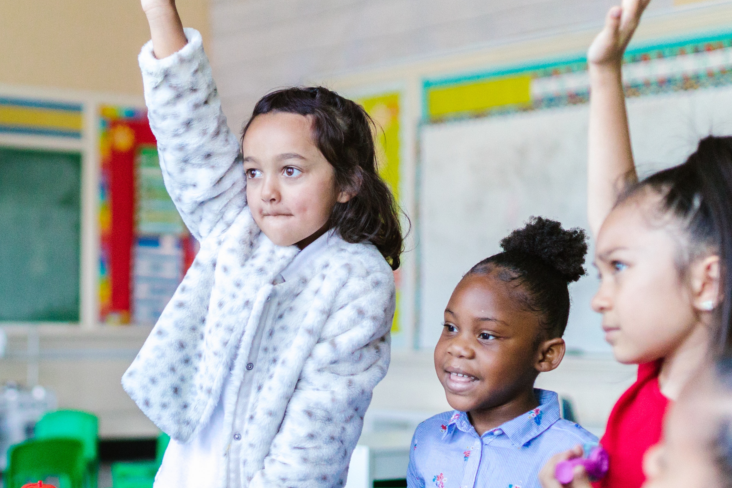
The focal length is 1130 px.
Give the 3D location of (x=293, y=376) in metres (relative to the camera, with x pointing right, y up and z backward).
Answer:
(-0.10, -0.19, -1.60)

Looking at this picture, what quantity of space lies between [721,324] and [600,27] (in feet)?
13.2

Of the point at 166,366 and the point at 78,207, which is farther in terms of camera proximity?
the point at 78,207

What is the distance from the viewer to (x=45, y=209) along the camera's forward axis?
279 inches

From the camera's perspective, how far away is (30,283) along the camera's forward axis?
277 inches

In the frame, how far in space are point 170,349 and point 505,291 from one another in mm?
547

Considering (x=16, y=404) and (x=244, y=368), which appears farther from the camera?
(x=16, y=404)

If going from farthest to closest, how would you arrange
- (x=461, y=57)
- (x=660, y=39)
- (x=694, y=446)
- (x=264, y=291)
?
(x=461, y=57), (x=660, y=39), (x=264, y=291), (x=694, y=446)

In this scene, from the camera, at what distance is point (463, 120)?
5616 millimetres

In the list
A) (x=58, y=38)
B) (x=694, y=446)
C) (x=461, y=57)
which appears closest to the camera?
(x=694, y=446)

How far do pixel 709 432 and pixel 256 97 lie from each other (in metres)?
6.34

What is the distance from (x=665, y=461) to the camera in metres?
0.86

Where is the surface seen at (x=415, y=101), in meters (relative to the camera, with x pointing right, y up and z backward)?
(0.26, 0.74, -5.88)

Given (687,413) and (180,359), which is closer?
(687,413)

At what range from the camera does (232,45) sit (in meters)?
7.31

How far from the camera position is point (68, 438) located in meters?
3.60

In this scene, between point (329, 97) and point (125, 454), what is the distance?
19.2 ft

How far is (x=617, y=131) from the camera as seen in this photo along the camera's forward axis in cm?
145

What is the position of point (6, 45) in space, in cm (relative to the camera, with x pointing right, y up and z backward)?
(-216, 119, -700)

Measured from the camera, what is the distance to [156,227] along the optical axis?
24.2 feet

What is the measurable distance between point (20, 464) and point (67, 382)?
381 centimetres

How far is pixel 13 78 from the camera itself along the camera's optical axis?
701 cm

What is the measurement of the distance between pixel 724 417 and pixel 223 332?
37.8 inches
